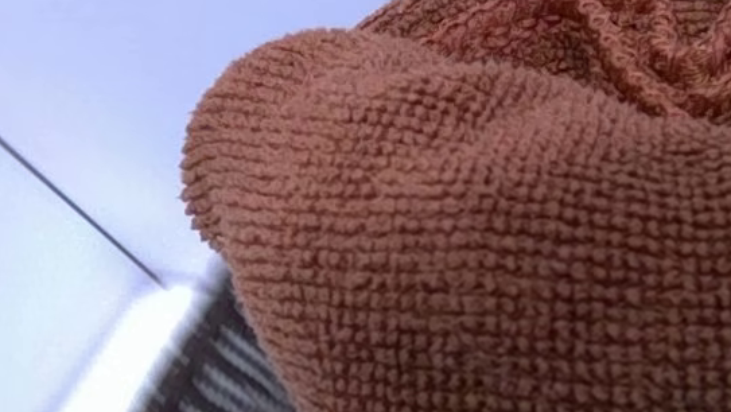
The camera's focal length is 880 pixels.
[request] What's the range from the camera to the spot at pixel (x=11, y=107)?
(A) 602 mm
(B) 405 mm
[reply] (A)
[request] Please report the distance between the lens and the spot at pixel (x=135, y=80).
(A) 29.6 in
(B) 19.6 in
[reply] (B)
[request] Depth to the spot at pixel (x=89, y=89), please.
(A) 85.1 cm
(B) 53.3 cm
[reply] (B)
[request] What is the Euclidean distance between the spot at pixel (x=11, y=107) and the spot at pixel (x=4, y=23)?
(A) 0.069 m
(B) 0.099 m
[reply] (B)
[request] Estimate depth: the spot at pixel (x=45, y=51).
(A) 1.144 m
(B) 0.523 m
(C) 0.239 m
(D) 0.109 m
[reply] (B)
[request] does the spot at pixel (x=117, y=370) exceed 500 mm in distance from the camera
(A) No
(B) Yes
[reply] (B)
